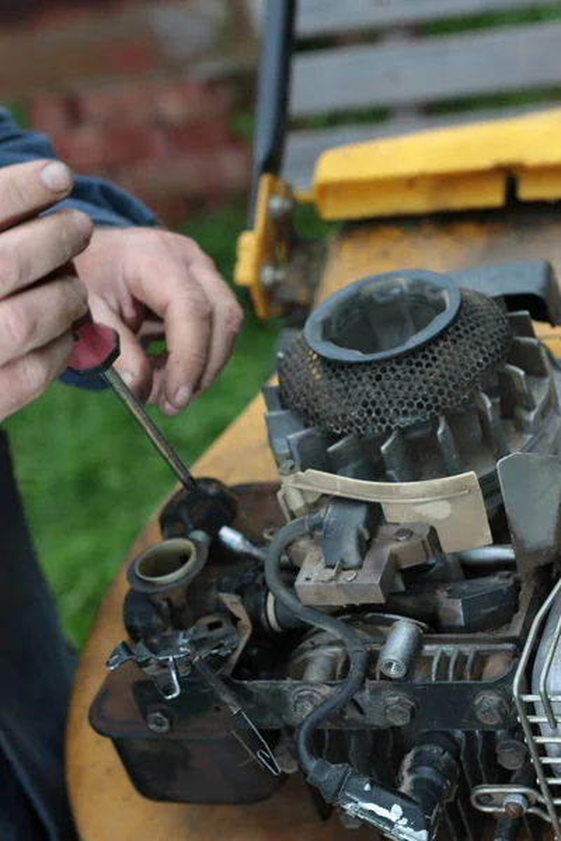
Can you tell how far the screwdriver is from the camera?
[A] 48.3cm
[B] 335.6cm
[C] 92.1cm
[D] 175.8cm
[C] 92.1cm
